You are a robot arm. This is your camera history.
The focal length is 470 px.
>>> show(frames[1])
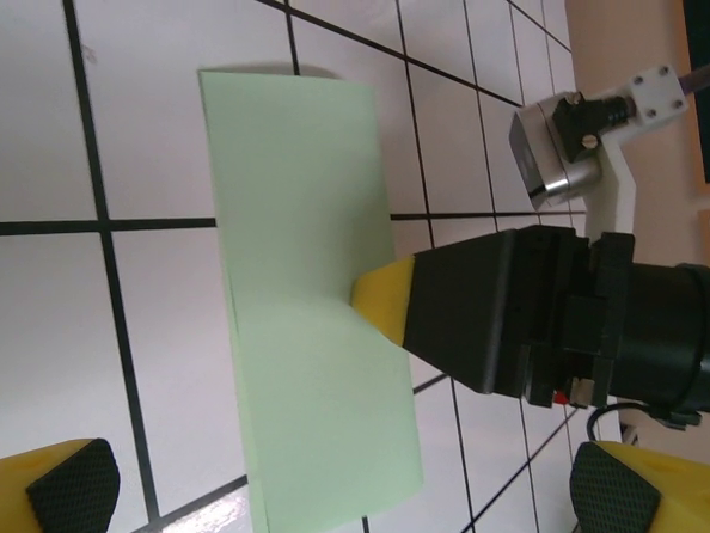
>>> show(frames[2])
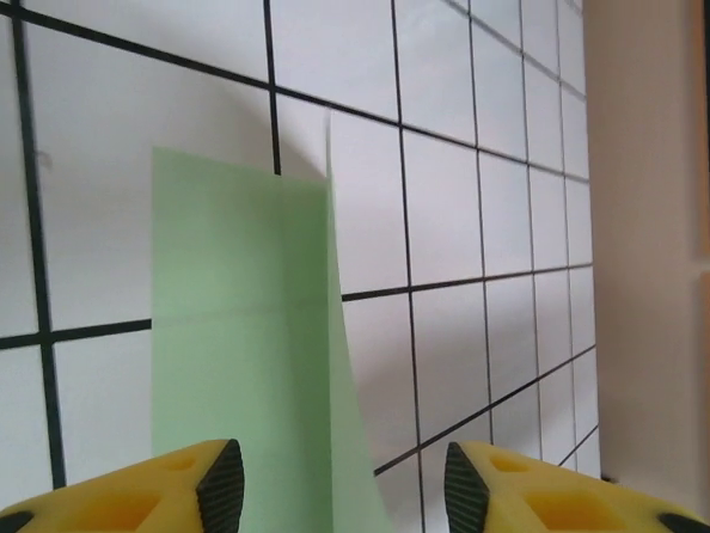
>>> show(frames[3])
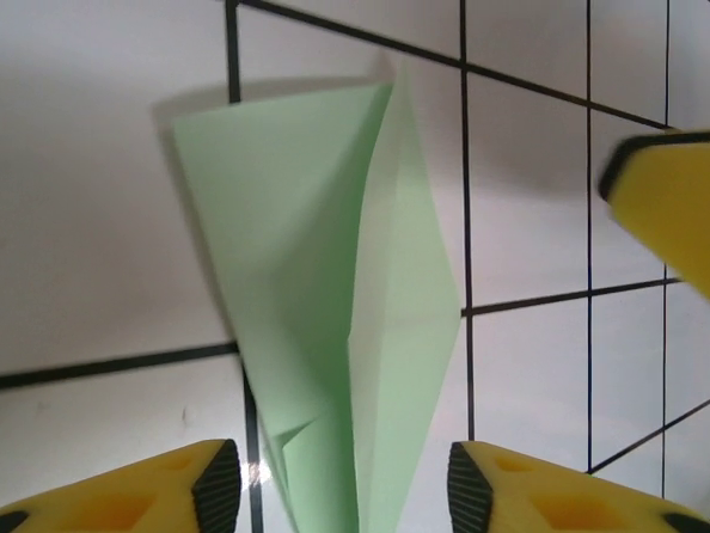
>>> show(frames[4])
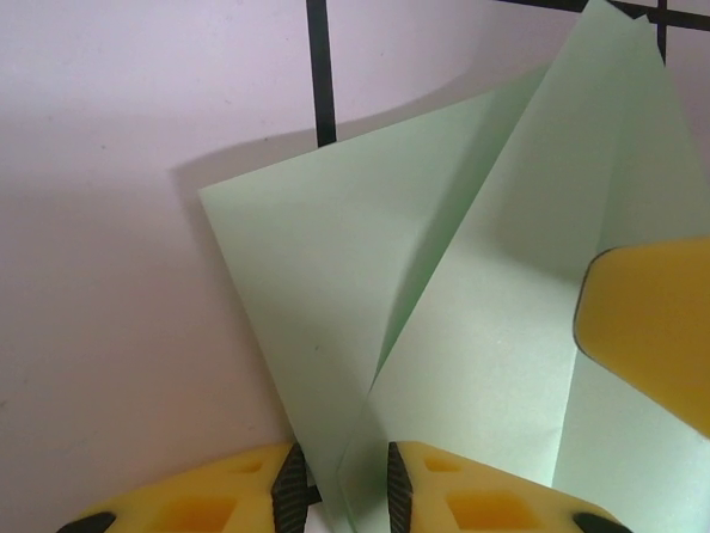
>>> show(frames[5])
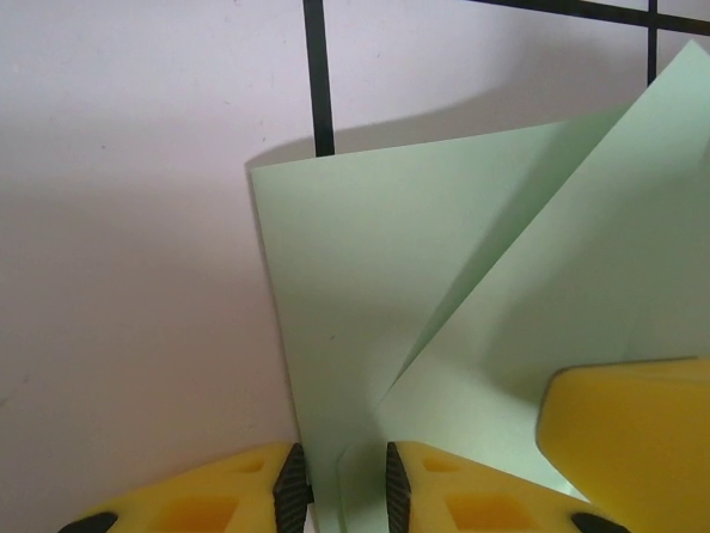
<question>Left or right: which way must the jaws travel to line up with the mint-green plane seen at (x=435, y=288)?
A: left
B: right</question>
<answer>B</answer>
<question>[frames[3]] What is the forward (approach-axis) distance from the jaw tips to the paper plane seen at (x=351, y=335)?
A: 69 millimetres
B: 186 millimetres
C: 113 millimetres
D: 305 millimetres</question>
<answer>A</answer>
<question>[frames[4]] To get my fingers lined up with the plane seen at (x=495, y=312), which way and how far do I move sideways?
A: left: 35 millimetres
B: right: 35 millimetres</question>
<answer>B</answer>
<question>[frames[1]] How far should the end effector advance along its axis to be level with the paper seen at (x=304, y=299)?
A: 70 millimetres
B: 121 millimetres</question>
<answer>B</answer>
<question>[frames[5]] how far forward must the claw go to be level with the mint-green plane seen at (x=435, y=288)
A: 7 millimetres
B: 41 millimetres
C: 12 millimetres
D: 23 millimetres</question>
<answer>D</answer>
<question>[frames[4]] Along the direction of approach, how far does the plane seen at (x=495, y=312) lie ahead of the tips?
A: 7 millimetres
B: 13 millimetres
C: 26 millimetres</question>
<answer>C</answer>
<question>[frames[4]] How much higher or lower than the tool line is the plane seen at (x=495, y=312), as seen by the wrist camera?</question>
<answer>up: 19 millimetres</answer>
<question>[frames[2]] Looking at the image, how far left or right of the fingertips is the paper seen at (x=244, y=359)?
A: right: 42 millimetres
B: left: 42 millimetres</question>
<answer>B</answer>
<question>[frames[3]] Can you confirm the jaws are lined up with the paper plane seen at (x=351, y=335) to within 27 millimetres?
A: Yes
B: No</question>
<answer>A</answer>
